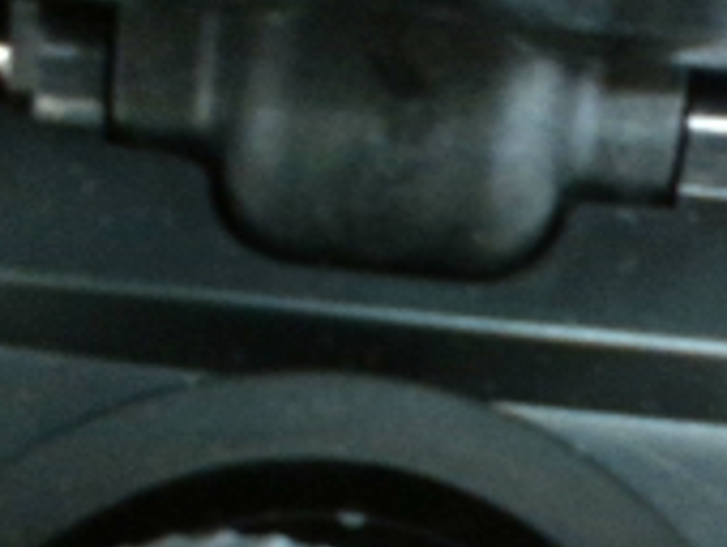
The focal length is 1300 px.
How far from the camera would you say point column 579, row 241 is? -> Looks like 8.5 centimeters.
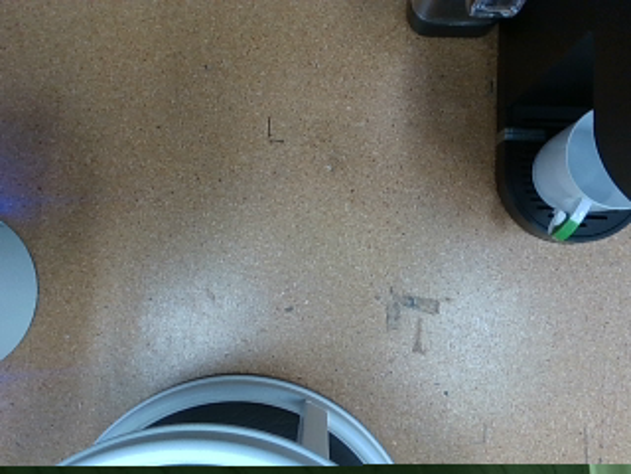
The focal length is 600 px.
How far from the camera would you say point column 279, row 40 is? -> Looks like 52.6 centimeters.
